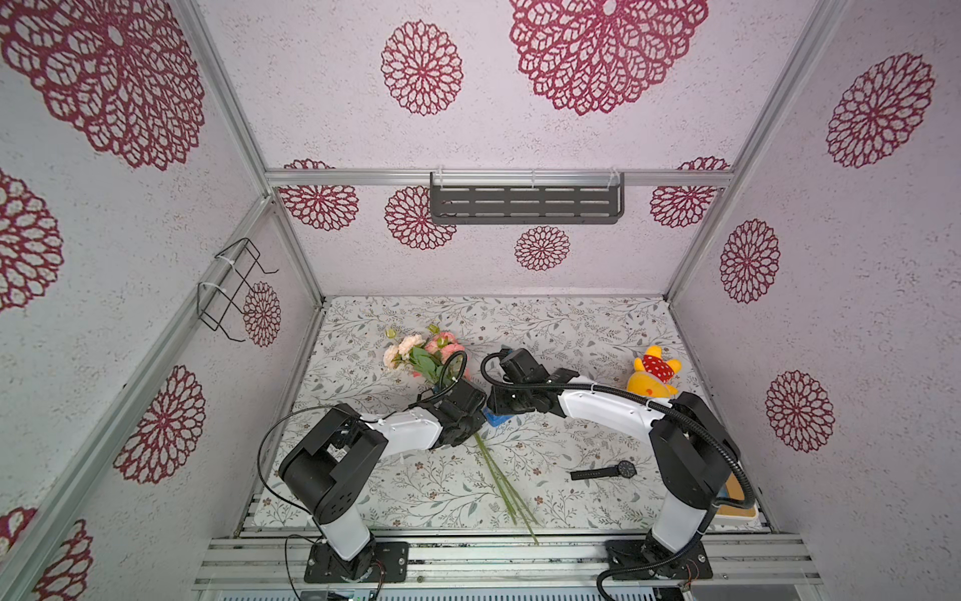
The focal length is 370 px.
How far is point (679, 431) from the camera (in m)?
0.47
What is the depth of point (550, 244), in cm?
114.2
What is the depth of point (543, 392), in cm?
66.0
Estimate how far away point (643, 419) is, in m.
0.51
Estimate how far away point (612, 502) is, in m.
0.83
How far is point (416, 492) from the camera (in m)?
0.85
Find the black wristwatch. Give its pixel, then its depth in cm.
(626, 469), 87.3 cm
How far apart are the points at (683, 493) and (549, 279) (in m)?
0.84
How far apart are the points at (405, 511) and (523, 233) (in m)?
0.80
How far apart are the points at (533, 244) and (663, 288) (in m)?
0.49
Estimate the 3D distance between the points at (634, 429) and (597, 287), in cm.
80.6
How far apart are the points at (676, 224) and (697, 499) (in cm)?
85.1
